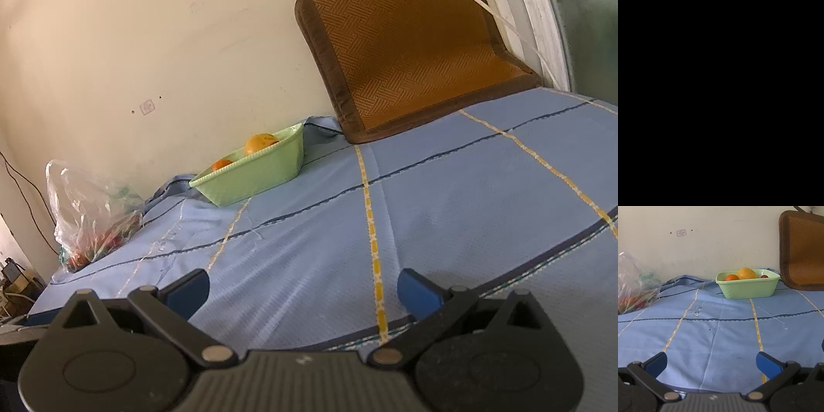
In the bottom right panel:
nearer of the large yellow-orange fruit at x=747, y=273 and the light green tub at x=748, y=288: light green tub
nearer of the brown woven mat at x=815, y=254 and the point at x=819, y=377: point at x=819, y=377
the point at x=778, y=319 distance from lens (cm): 26
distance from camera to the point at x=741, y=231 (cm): 44
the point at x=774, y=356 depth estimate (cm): 18
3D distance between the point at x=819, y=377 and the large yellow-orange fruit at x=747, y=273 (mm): 390
